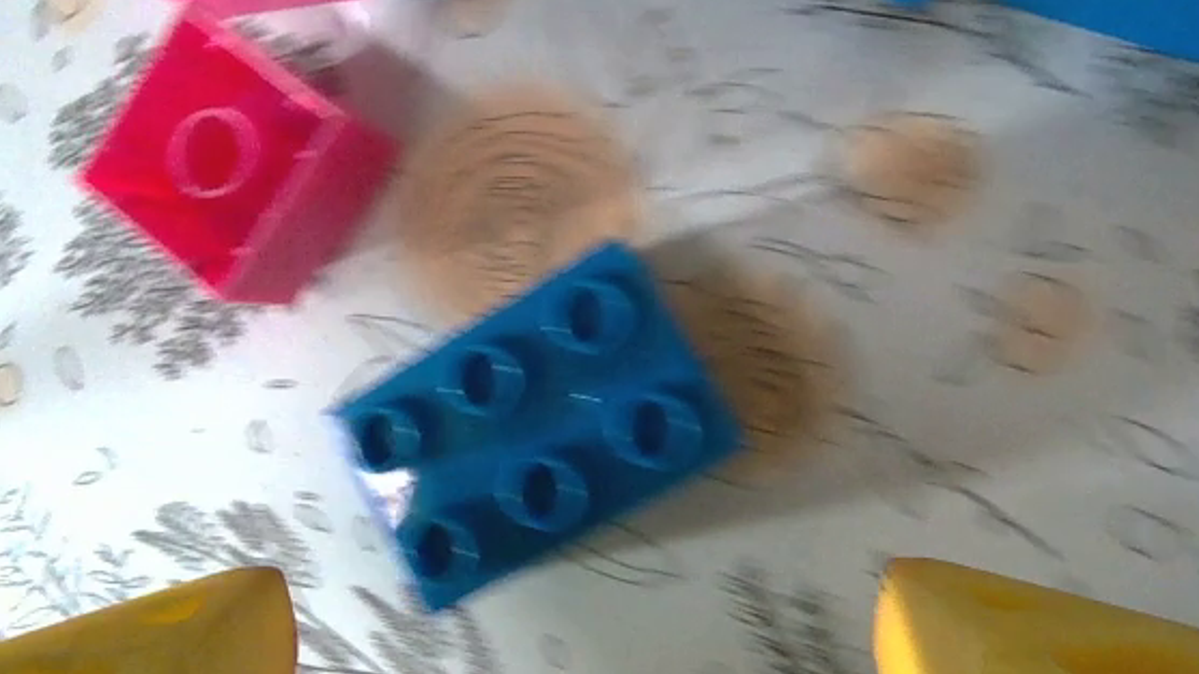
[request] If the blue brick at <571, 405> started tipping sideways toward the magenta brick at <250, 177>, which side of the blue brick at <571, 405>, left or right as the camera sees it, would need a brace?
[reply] left
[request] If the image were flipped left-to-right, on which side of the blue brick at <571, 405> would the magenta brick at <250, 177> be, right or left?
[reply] right
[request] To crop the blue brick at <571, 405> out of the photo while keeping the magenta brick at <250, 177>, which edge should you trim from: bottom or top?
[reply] bottom
